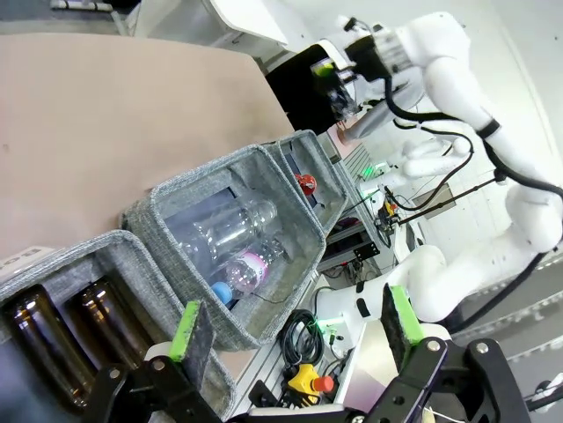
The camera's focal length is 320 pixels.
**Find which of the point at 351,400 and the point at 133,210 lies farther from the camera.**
the point at 351,400

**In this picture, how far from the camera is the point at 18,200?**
259 mm

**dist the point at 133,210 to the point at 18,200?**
141 mm

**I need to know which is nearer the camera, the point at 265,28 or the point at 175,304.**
the point at 175,304

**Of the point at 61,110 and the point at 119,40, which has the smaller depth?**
the point at 61,110

